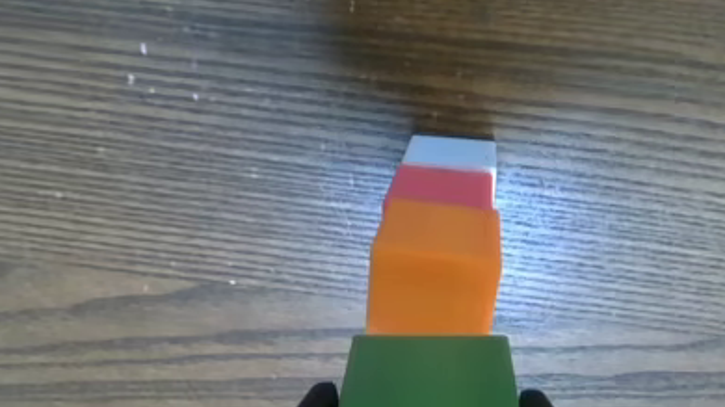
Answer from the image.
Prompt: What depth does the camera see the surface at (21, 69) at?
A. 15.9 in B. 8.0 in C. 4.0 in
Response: B.

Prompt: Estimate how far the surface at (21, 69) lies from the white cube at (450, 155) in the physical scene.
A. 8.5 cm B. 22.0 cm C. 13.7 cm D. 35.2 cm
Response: C.

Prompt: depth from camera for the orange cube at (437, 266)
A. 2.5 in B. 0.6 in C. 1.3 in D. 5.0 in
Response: D.

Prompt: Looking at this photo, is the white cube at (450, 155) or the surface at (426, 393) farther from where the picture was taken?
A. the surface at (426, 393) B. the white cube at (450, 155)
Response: B.

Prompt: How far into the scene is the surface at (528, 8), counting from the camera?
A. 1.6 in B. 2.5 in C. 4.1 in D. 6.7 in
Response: D.

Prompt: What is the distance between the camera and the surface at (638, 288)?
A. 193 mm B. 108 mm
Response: A.

